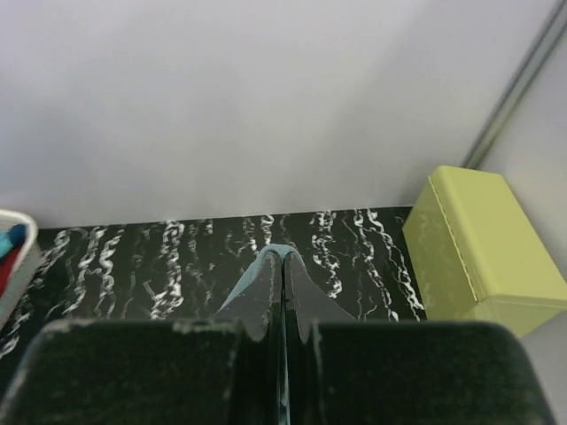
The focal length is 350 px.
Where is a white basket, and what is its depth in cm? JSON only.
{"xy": [28, 258], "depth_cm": 64.8}
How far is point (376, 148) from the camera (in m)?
0.71
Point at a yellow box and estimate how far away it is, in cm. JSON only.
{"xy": [483, 265], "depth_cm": 52.5}
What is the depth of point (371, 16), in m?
0.51
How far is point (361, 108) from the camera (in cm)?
62.7
